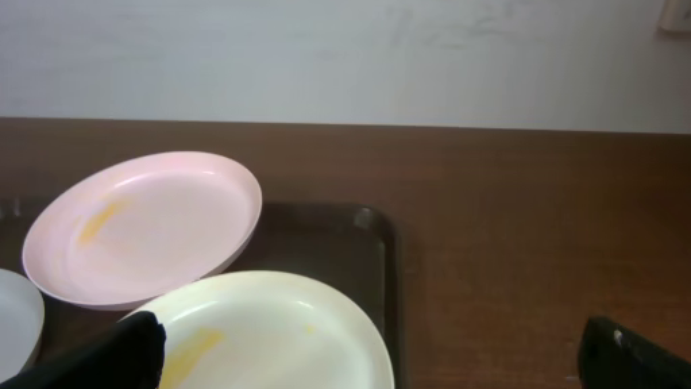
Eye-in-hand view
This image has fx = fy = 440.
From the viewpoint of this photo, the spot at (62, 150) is 56.2 centimeters away.
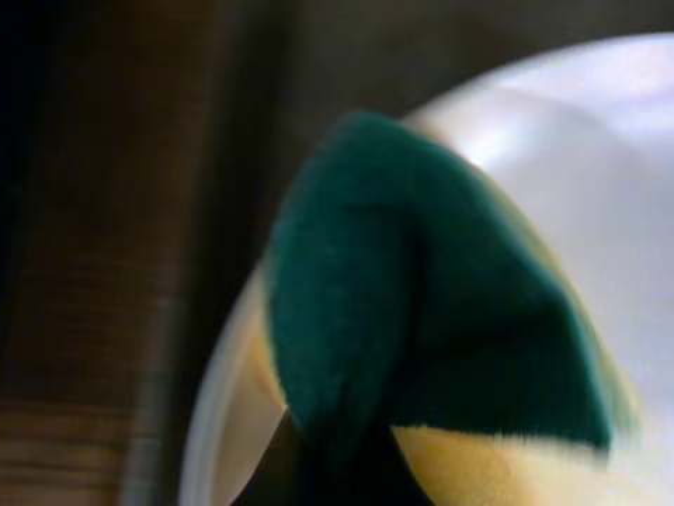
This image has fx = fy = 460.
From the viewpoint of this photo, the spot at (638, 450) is 10.2 centimeters away.
